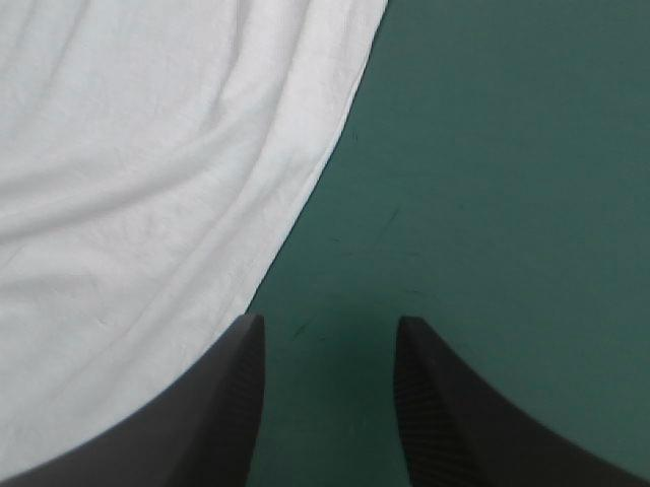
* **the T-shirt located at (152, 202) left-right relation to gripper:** Left
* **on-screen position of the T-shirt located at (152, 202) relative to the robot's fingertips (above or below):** Above
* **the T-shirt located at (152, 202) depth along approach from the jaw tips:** 7in
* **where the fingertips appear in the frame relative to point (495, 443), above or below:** Above
